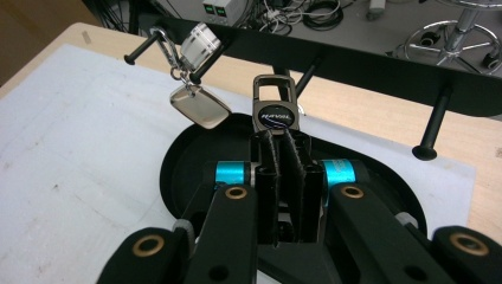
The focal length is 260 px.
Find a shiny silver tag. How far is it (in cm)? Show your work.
Location: (206, 110)
Edge pixels: (189, 118), (209, 92)
Apparent size = √((209 − 189)² + (118 − 92)²) = 33 px
Actual size ≈ 3.5 cm
Depth = focal length × actual size ÷ apparent size = 260 × 3.5 ÷ 33 = 27.6 cm
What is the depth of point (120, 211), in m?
0.337
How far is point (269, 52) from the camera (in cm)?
16.8
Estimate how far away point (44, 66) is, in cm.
55.8
